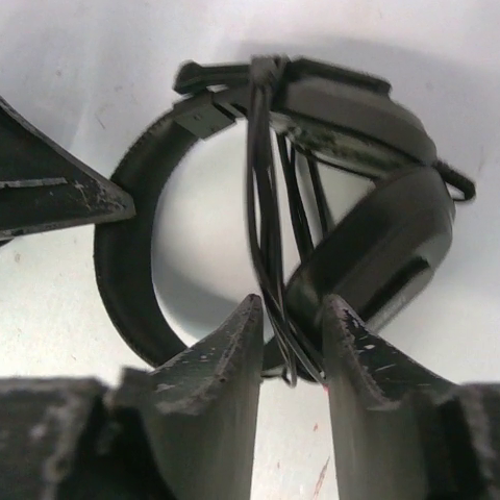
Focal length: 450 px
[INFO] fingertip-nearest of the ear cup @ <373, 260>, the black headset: the ear cup
